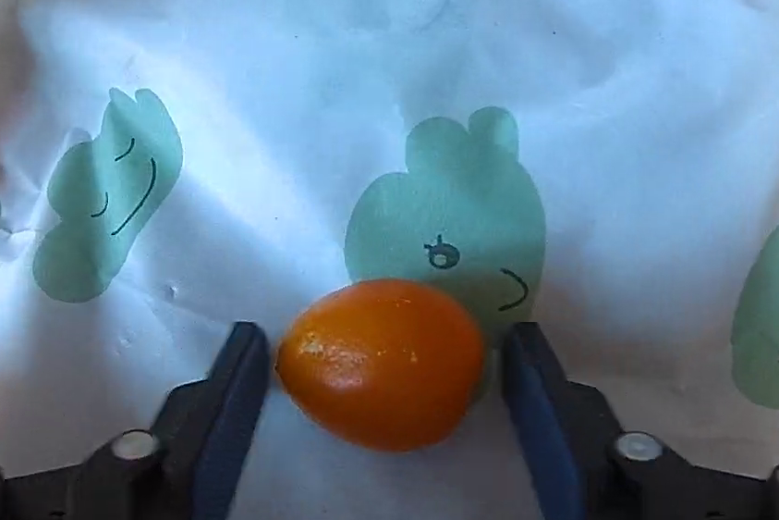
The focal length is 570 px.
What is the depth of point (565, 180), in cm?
11.7
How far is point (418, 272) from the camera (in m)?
0.13
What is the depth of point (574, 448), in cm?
7.5
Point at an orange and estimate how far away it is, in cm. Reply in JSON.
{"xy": [382, 360], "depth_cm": 9.8}
